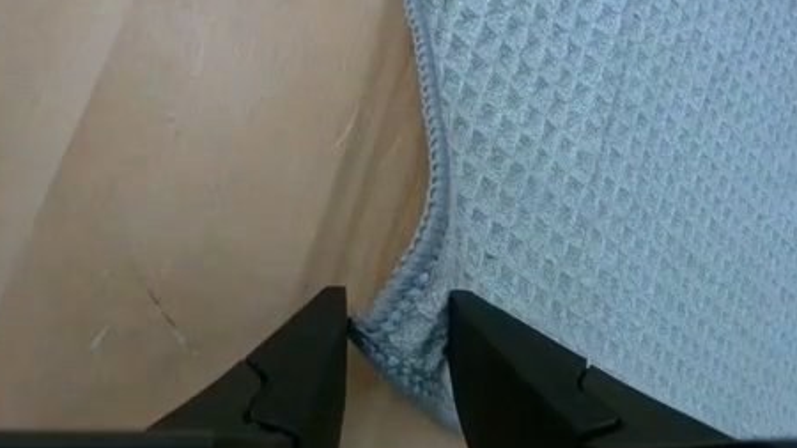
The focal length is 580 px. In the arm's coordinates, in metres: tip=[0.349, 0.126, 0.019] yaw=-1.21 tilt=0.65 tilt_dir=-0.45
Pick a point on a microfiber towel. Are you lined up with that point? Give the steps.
Microfiber towel: at (661, 41)
Where the gripper would land if it went straight down: (375, 319)
Offset right in the picture ≈ 0.097 m
Offset up in the picture ≈ 0.076 m
Picture right, in the arm's axes = (cos(yaw), sin(yaw)) = (cos(-1.21), sin(-1.21)) = (0.353, -0.936)
Picture up, in the arm's axes = (-sin(yaw), cos(yaw)) = (0.936, 0.353)
Move = offset right * picture right + offset up * picture up = 0.097 * (0.353, -0.936) + 0.076 * (0.936, 0.353) = (0.105, -0.064) m
Goal = tip + move = (0.349, 0.126) + (0.105, -0.064) = (0.454, 0.062) m
Length of the move = sqrt(0.105^2 + (-0.064)^2) = 0.123 m
Lined up (within 0.02 m)? 0.123 >= 0.02, so no
